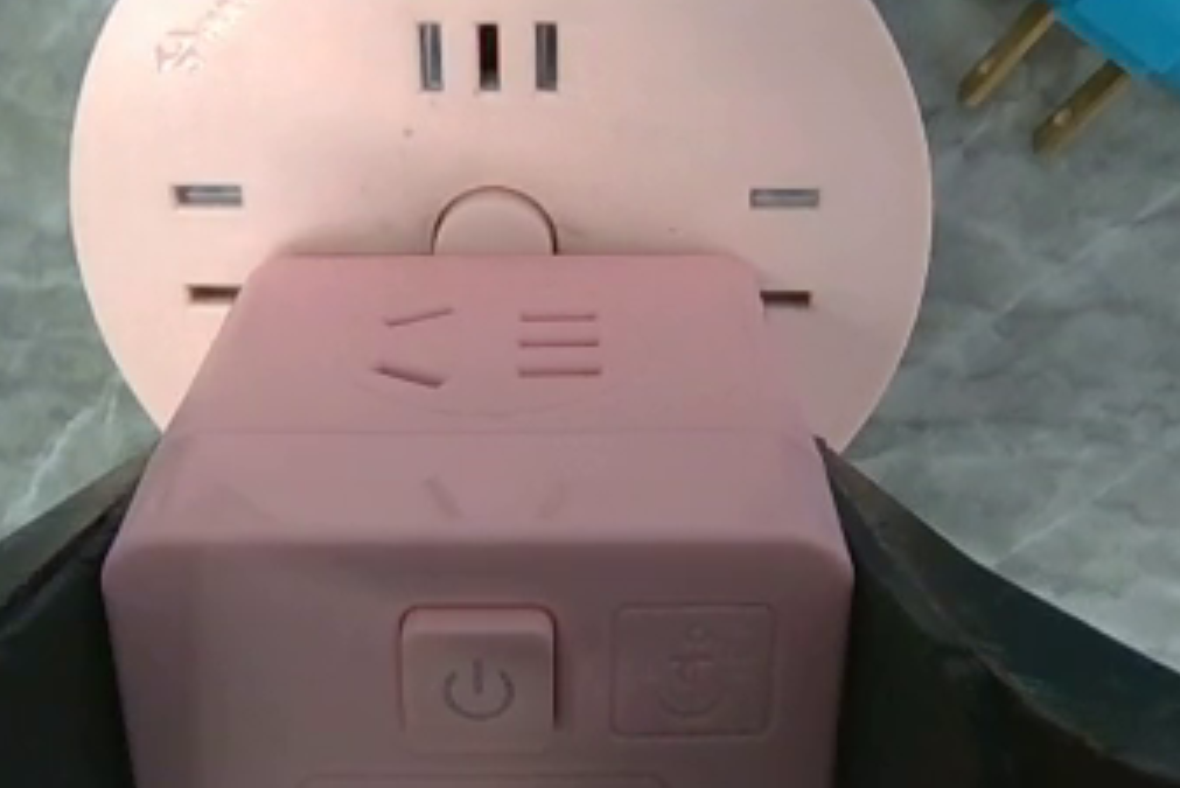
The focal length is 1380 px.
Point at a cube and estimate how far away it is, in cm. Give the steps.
Location: (474, 527)
Edge pixels: (118, 663), (842, 655)
Size in the image = sqrt((842 - 118)^2 + (663 - 655)^2) = 724 px
Actual size: about 5.7 cm
Distance from the camera = focal length * actual size / size in the image = 1380 * 5.7 / 724 = 10.9 cm
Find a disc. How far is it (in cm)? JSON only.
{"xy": [498, 85], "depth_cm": 15.1}
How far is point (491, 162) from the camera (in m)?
0.154
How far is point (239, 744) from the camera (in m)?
0.110
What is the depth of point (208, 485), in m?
0.112
